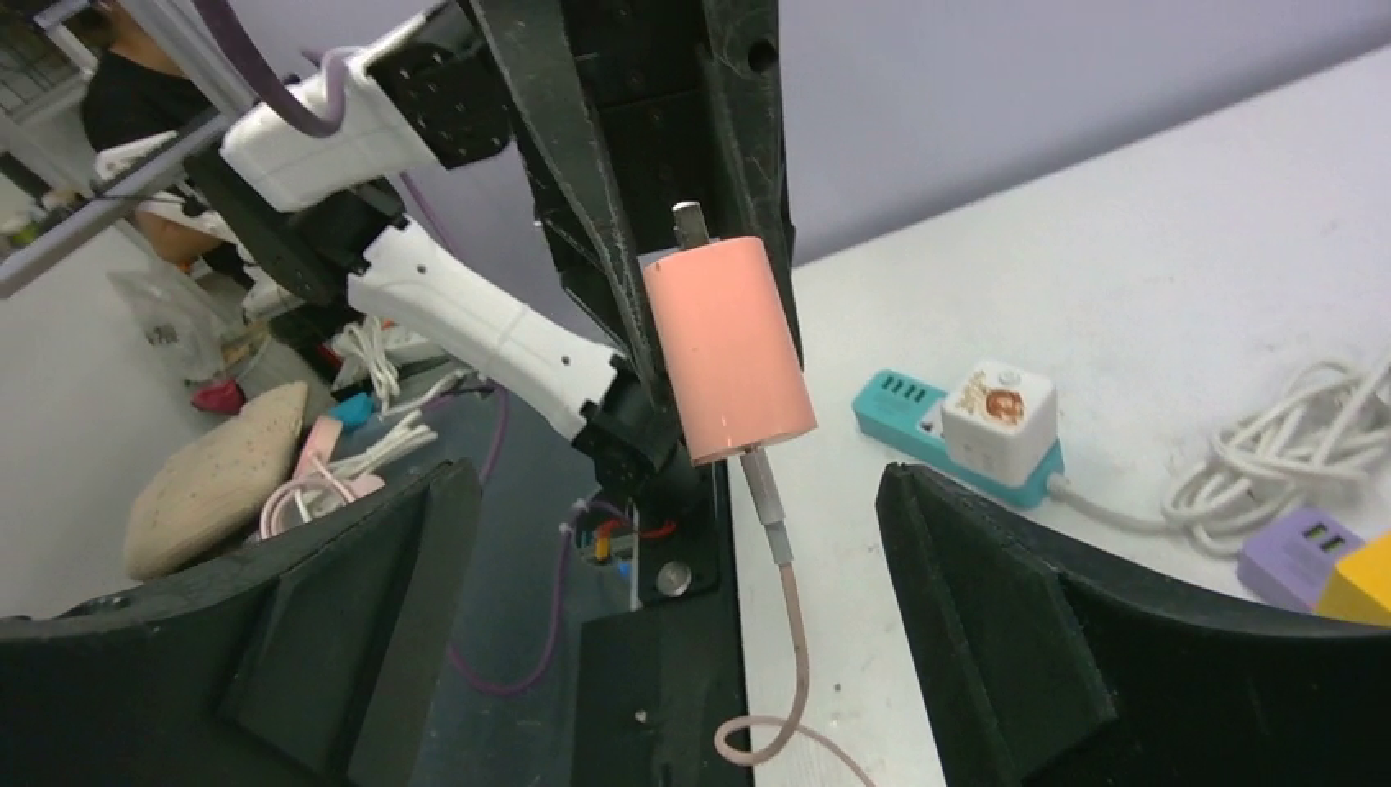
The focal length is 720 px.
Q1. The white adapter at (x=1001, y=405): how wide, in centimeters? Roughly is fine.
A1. 8 cm

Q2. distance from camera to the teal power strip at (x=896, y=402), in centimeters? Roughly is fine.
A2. 57 cm

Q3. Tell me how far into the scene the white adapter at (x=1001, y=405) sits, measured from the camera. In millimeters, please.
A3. 455 mm

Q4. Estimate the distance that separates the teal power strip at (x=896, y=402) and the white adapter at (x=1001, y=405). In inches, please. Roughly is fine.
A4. 5 in

